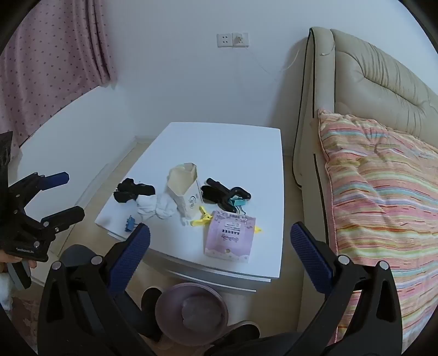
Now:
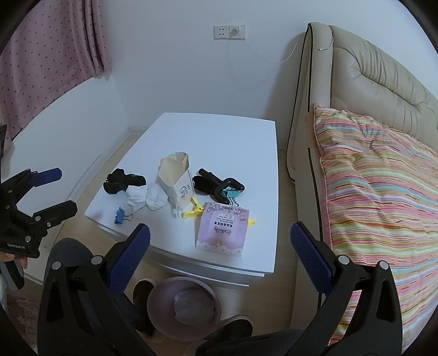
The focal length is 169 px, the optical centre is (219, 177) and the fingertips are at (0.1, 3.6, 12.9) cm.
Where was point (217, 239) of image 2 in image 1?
[225, 246]
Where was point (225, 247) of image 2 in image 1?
[232, 254]
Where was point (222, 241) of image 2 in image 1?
[229, 248]
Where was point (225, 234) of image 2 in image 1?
[233, 241]
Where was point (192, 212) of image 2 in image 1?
[201, 221]
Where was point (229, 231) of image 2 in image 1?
[236, 238]
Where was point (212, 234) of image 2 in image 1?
[220, 241]
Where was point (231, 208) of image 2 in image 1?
[238, 216]
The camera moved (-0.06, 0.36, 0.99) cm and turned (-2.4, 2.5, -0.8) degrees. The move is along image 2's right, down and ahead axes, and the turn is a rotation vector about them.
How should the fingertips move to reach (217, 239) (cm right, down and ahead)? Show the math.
In image 1: (225, 246)
Lens distortion: small
Corrected for the turn = (225, 246) rotated by (2.4, -2.5, 0.8) degrees = (217, 238)
Shift in y = 238 - 239 = -1 px, too small to triangulate
Estimated depth ≈ 21.4 cm
Right of the camera ≈ -0.2 cm
Down from the camera ≈ 8.2 cm
Offset = (right, down, depth) - fingertips = (-0.2, 8.2, 21.4) - (0.1, 3.6, 12.9) = (-0.3, 4.6, 8.5) cm
Is that point where the fingertips would close? no
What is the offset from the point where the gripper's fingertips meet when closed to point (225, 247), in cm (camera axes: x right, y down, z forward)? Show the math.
In image 1: (232, 254)
Lens distortion: small
Corrected for the turn = (232, 254) rotated by (2.4, -2.5, 0.8) degrees = (223, 246)
Shift in x = 223 - 225 = -2 px, too small to triangulate
Estimated depth ≈ 21.1 cm
Right of the camera ≈ 0.8 cm
Down from the camera ≈ 9.4 cm
Offset = (right, down, depth) - fingertips = (0.8, 9.4, 21.1) - (0.1, 3.6, 12.9) = (0.7, 5.8, 8.2) cm
Is that point where the fingertips would close? no
